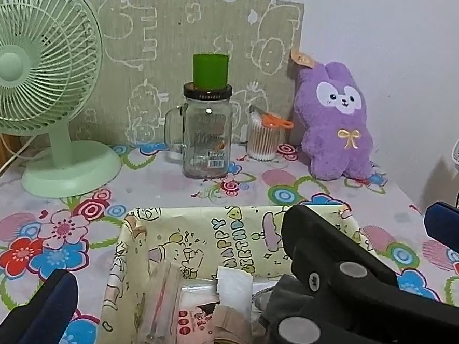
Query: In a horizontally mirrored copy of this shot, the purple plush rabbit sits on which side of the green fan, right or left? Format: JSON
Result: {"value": "left"}
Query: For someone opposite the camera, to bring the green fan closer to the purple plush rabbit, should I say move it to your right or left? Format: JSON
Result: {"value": "left"}
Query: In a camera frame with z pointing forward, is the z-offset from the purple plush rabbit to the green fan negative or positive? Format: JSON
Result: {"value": "negative"}
